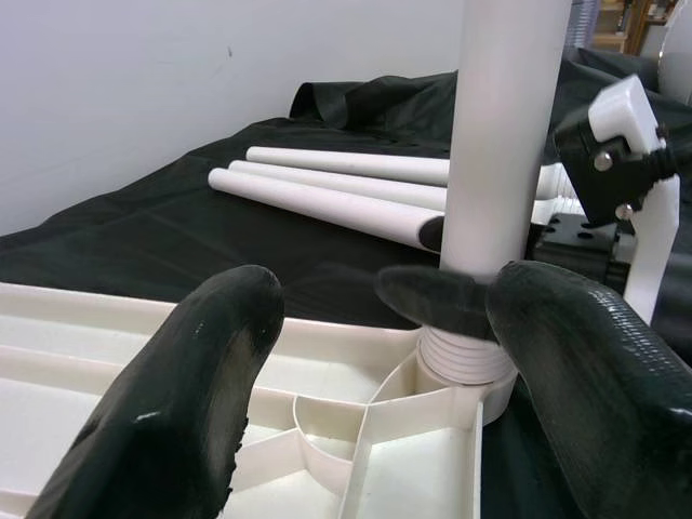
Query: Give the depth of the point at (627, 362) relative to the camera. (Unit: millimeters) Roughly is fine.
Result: ~62 millimeters
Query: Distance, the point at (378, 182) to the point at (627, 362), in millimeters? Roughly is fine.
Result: ~364 millimeters
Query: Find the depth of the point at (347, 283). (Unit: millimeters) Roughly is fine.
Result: ~341 millimeters
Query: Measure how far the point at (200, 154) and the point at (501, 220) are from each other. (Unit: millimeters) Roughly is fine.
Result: ~542 millimeters
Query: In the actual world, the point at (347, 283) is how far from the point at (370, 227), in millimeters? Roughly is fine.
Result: ~63 millimeters
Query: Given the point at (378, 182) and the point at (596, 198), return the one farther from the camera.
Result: the point at (378, 182)
